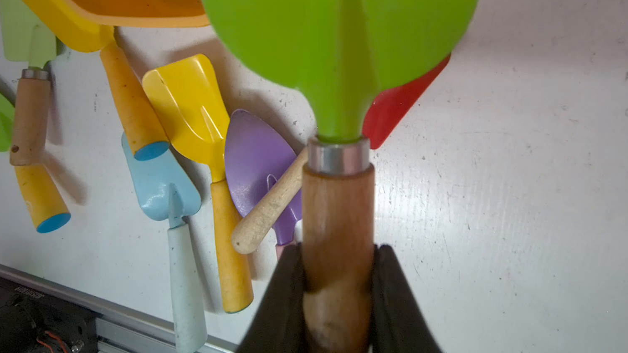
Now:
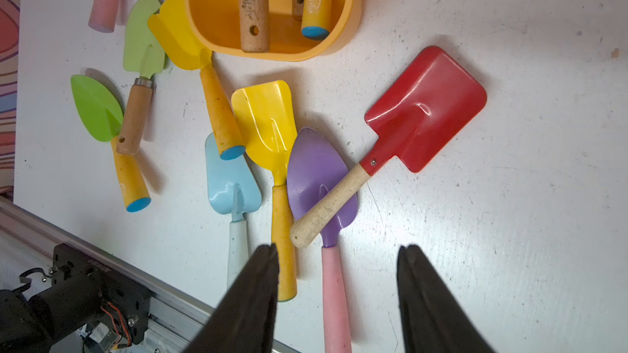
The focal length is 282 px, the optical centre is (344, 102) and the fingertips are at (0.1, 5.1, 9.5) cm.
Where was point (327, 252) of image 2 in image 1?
[282, 250]
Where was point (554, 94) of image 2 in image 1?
[529, 39]
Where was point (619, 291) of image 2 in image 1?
[601, 253]
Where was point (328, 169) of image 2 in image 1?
[273, 156]
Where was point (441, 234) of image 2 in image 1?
[408, 214]
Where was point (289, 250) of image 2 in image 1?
[237, 255]
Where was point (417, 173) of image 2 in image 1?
[377, 150]
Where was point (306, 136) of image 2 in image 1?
[241, 121]
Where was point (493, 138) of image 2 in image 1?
[460, 99]
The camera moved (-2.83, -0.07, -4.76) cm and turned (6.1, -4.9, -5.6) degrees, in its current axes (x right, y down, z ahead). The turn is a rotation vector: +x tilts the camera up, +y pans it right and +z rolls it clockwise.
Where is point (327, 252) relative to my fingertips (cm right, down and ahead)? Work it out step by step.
Match in image 1: (282, 250)
Lens distortion: small
Without the rotation = (282, 250) rotated by (-6.1, 4.9, 5.6) degrees = (288, 281)
Parallax in x = 288 − 327 = -39 px
Pixels from centre = 288 − 344 = -56 px
Depth = (focal length × move right − pixels from centre × move ahead) ÷ parallax = (282 × (-2.83) − (-56) × (-4.76)) ÷ (-39) = (-798.06 − 266.56) ÷ (-39) = -1064.62 ÷ (-39) = 27.3 cm
Right of the camera ≈ -1.6 cm
Down from the camera ≈ 13.5 cm
From the fingertips = (right, down, depth) − fingertips = (-1.6, 13.5, 27.3) − (0.1, 5.1, 9.5) = (-1.7, 8.4, 17.8) cm
If I closed now, would that point be between the fingertips? no
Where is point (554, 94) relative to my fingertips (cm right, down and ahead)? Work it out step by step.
Match in image 1: (529, 39)
Lens distortion: small, but non-square pixels can throw off triangulation
Estimated depth ≈ 22.2 cm
Right of the camera ≈ 16.7 cm
Down from the camera ≈ -0.5 cm
From the fingertips = (right, down, depth) − fingertips = (16.7, -0.5, 22.2) − (0.1, 5.1, 9.5) = (16.6, -5.6, 12.7) cm
If I closed now, would that point be between the fingertips? no
